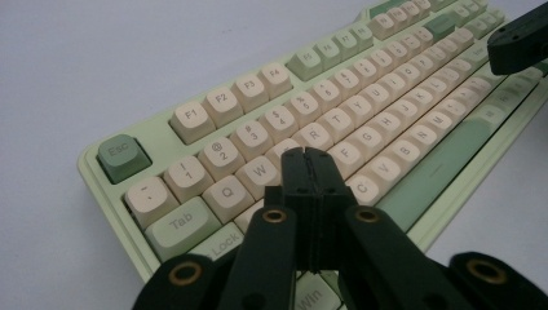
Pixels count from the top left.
[request] Distance of the keyboard at x=362, y=105 from the lens? Give it in metres. No need to be exact.
[reply] 0.17 metres
[request] Kindly provide the distance between the surface at x=120, y=144 and the keyboard at x=362, y=105. Give it in metres. No need to be exact.
[reply] 0.13 metres
[request] Could you tell me how far apart the surface at x=474, y=60 and the surface at x=412, y=218 really are? Give it in metres. No need to be exact.
[reply] 0.15 metres
[request] Quick one: depth of the surface at x=120, y=144? Give it in metres. No need to be exact.
[reply] 0.13 metres
[request] Would the surface at x=270, y=63 be farther from the viewpoint than the surface at x=153, y=83?
[reply] No
